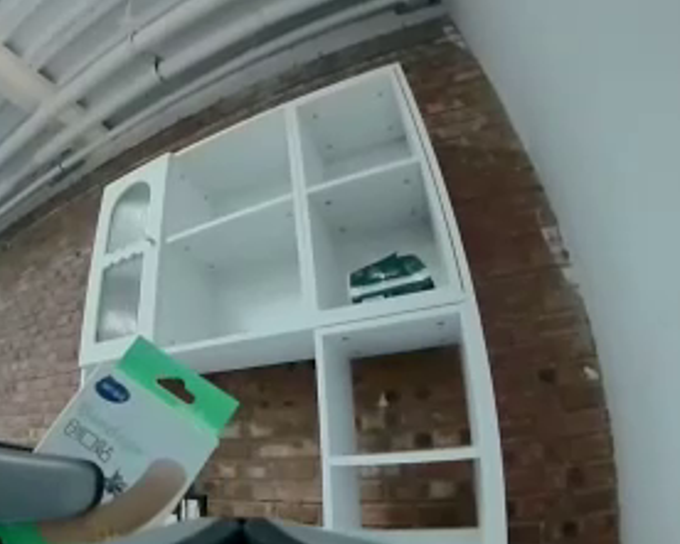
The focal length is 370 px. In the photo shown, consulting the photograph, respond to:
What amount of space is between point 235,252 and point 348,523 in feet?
2.56

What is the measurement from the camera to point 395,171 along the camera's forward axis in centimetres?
85.2

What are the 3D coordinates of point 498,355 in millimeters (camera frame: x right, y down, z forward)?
(412, 203, 939)

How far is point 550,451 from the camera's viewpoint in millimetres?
811

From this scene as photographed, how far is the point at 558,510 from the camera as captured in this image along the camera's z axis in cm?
74.7

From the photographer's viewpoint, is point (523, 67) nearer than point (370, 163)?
Yes

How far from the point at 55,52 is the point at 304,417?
2.27m

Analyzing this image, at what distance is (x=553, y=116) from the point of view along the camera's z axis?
863 millimetres

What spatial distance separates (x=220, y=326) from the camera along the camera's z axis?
43.48 inches

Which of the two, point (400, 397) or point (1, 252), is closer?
point (400, 397)

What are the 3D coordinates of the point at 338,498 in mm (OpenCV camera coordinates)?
(14, 432, 642)

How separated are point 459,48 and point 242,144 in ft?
3.13

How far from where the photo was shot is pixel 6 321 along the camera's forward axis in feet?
5.42

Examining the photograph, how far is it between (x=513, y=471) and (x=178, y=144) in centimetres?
185.4

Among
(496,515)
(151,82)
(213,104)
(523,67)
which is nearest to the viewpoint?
(496,515)

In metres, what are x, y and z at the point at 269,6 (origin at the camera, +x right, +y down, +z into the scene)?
(-0.226, -1.070, 1.337)

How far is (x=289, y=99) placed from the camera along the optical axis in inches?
61.18

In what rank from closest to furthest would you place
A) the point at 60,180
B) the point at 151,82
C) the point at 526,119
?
1. the point at 526,119
2. the point at 151,82
3. the point at 60,180

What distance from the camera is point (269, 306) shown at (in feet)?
3.56

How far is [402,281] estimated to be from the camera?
2.453ft

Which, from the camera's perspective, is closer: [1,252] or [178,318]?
[178,318]

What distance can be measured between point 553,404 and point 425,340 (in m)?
0.37

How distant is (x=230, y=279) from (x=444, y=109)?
94.1 cm
